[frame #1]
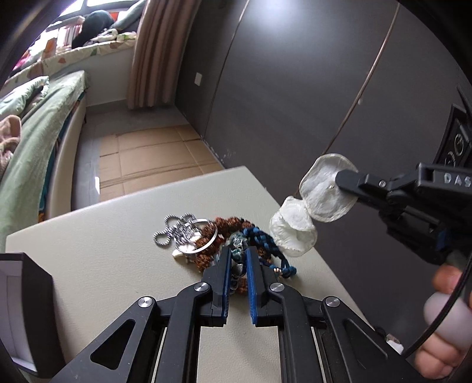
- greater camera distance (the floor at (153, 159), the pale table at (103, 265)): floor
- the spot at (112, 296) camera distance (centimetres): 13
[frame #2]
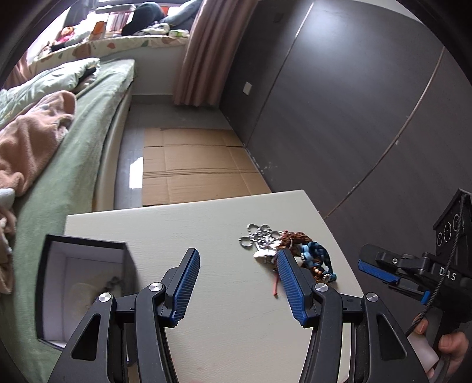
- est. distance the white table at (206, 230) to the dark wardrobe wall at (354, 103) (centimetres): 68
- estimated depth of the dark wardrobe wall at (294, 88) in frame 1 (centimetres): 52
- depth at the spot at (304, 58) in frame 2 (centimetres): 63
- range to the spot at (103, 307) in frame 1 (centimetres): 12
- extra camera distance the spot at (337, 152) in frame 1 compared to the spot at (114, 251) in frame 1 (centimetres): 32
